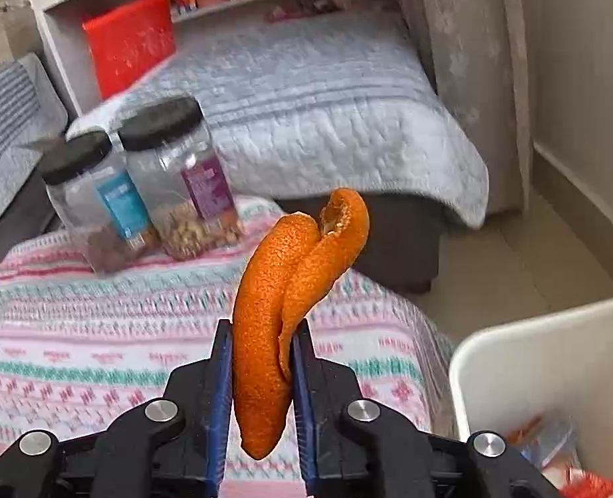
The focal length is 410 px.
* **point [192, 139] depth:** 0.390 meters.
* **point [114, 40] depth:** 0.677 meters.
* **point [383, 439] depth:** 0.072 meters.
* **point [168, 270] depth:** 0.446 meters.
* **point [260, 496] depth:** 0.252 meters.
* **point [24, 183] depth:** 0.940 meters.
